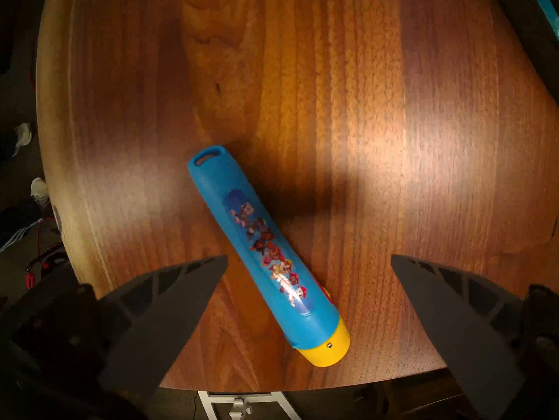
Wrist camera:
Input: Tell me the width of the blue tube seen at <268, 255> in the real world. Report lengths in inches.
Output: Roughly 1.1 in.
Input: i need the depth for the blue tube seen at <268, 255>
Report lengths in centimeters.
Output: Maybe 13.0 cm.
